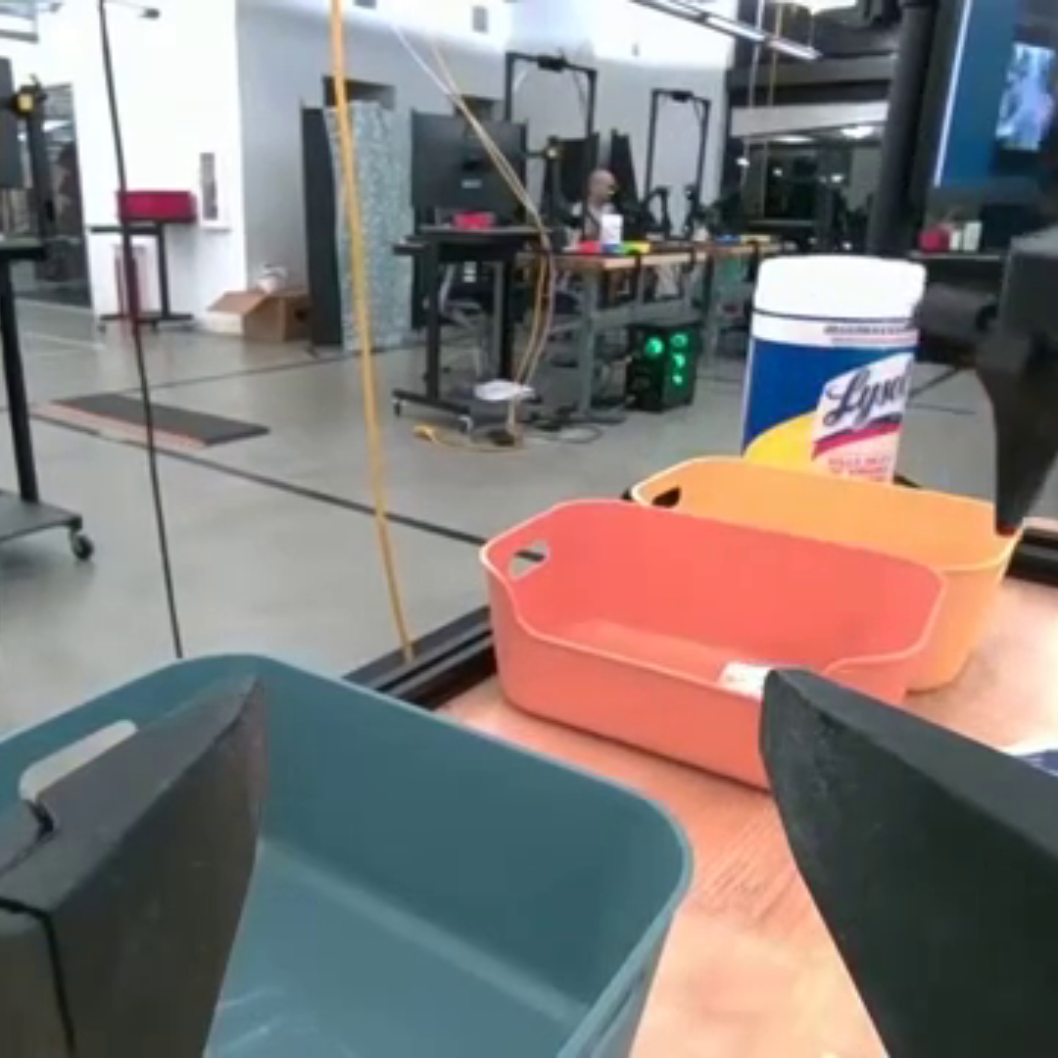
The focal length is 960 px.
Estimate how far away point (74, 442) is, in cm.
369.1
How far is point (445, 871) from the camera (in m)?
0.32
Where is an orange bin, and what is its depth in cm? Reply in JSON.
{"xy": [650, 601], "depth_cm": 56.3}
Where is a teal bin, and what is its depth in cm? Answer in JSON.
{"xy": [465, 891], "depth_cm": 32.0}
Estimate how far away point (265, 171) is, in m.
5.00
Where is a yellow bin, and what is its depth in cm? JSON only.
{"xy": [930, 527], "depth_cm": 59.0}
